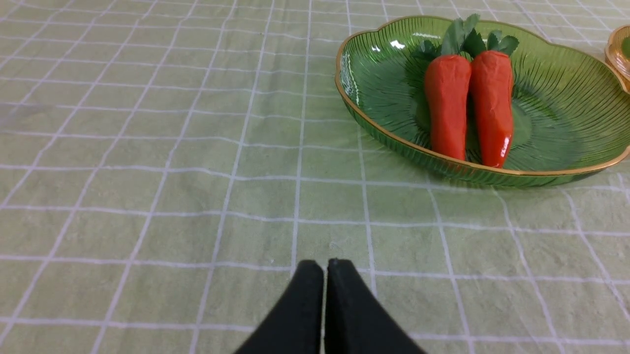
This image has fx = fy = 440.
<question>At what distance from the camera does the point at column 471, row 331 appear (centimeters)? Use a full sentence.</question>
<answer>The point at column 471, row 331 lies at roughly 24cm from the camera.</answer>
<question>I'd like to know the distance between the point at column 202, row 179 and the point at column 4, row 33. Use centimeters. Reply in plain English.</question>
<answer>Straight-line distance, the point at column 202, row 179 to the point at column 4, row 33: 33cm.</answer>
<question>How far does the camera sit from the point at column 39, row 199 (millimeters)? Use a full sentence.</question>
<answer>From the viewpoint of this photo, the point at column 39, row 199 is 292mm away.</answer>
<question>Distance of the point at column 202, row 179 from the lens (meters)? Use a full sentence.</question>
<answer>From the lens, the point at column 202, row 179 is about 0.32m away.</answer>
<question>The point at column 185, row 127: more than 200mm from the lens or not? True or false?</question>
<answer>true</answer>
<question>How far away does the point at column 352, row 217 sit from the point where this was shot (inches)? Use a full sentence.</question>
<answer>Along the camera's viewing axis, the point at column 352, row 217 is 12in out.</answer>
